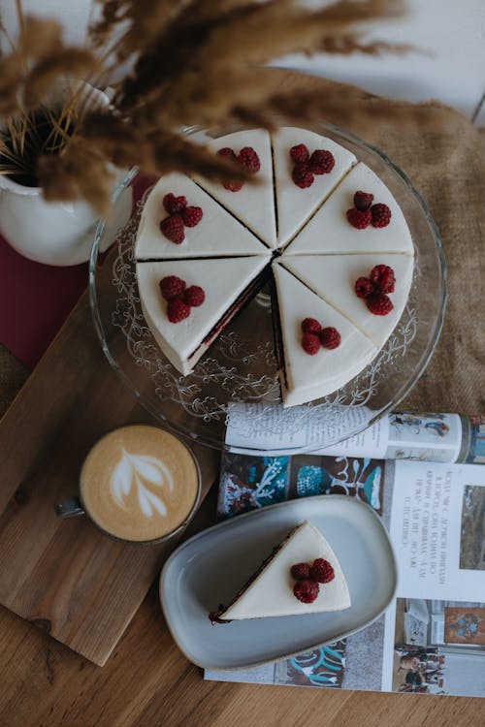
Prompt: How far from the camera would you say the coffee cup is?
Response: 95.8cm

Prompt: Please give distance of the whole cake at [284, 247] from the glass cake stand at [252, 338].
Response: 9.4cm

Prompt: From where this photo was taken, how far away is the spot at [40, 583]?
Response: 95.9cm

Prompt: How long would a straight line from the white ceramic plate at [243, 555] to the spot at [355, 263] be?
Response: 29.1cm

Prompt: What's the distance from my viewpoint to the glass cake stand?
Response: 95.6cm

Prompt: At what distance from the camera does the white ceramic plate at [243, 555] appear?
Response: 97.9cm

